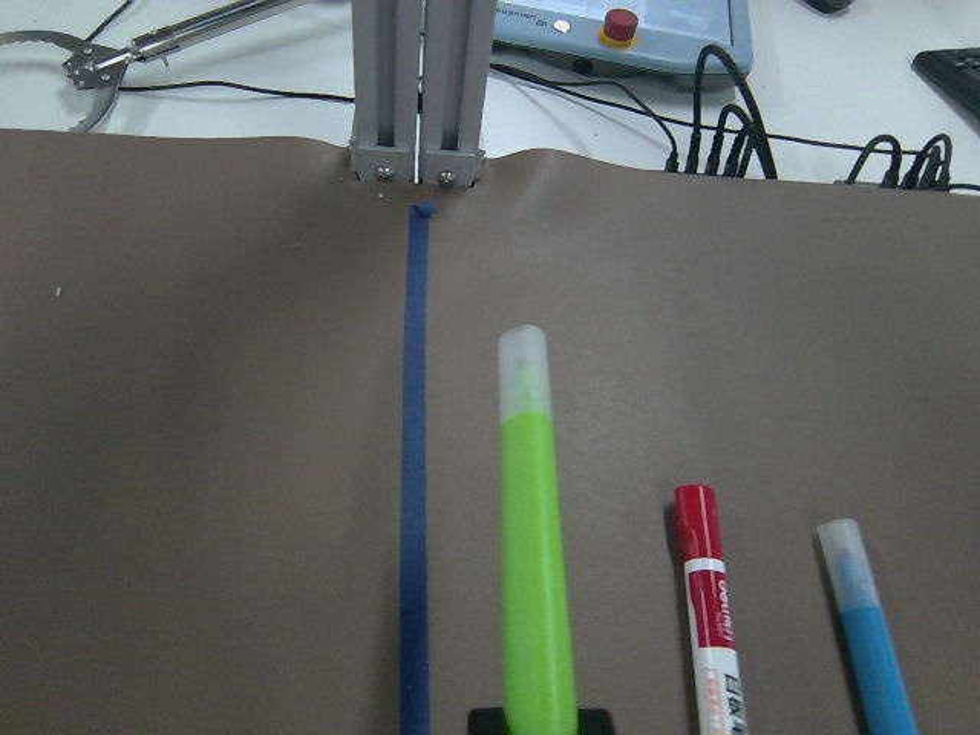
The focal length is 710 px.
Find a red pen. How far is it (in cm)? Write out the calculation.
Pixel: (709, 608)
Edges: (689, 613), (729, 607)
Apparent size = sqrt((729 - 689)^2 + (613 - 607)^2) = 40 px
Physical size ≈ 1.4 cm
Distance from the camera = focal length * physical size / apparent size = 710 * 1.4 / 40 = 24.8 cm
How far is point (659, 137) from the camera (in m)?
0.609
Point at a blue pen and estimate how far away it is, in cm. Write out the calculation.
Pixel: (865, 628)
Edges: (846, 635), (886, 624)
Apparent size = sqrt((886 - 846)^2 + (635 - 624)^2) = 41 px
Physical size ≈ 1.5 cm
Distance from the camera = focal length * physical size / apparent size = 710 * 1.5 / 41 = 26.0 cm
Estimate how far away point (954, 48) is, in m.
0.755
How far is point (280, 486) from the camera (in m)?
0.283
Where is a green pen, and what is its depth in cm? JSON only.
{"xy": [539, 672], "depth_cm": 13.9}
